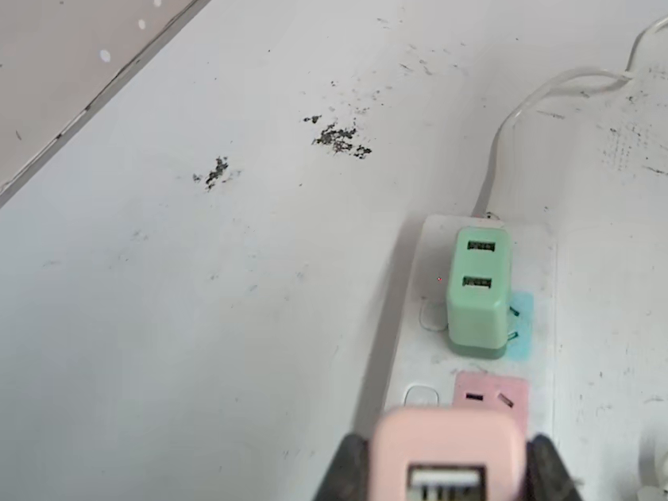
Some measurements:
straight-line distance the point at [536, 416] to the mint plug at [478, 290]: 0.06m
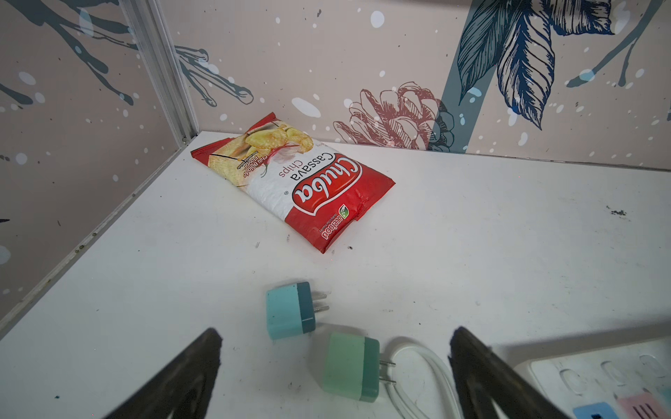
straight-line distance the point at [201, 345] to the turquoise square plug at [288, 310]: 0.15m
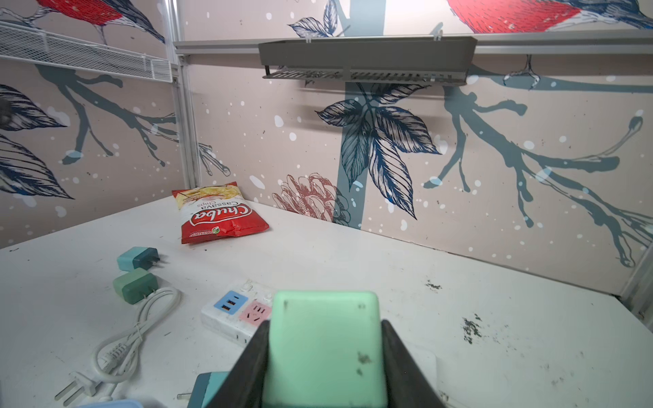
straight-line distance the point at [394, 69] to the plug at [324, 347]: 0.42m
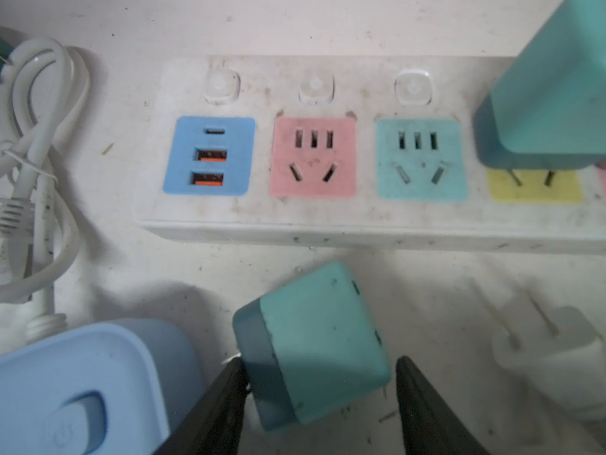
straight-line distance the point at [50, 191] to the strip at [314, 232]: 0.14m
